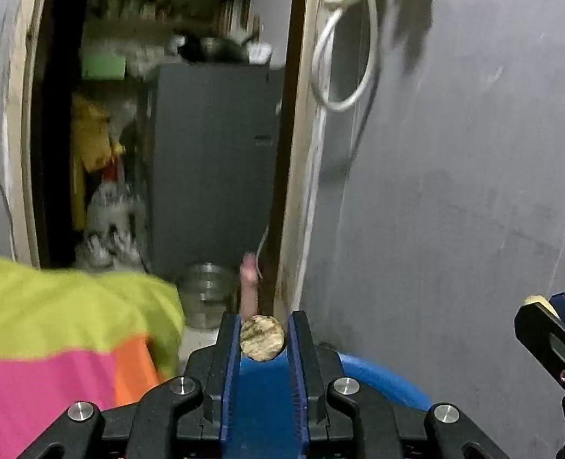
The distance between the camera and pixel (503, 298) comes out to 48 centimetres.
In the real scene, pixel (79, 266) and pixel (86, 296) are separated by 127 centimetres, point to point.
From where the picture was taken, pixel (79, 266) is about 127 centimetres away.
Between pixel (246, 184) and pixel (426, 414), the nearer to the camera turns out to be pixel (426, 414).
